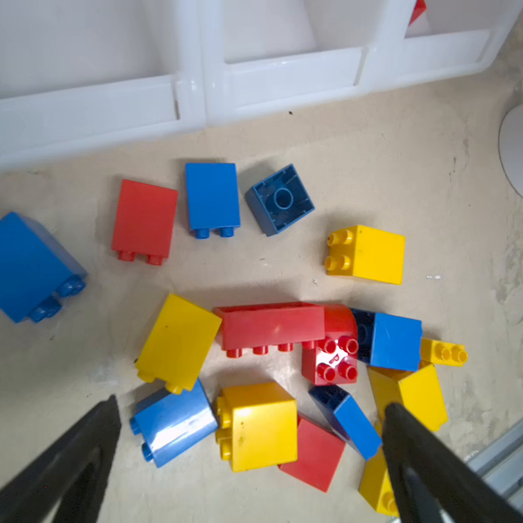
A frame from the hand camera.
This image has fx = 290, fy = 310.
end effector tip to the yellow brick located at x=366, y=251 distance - 134 millimetres
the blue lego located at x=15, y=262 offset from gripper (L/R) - 109 millimetres left
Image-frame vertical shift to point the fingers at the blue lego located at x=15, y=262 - up
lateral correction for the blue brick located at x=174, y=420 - left
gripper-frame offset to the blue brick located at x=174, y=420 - 42 millimetres left / 66 millimetres down / 48 millimetres forward
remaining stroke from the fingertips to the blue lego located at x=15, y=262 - 60 millimetres
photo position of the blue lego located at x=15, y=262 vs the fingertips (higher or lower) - higher
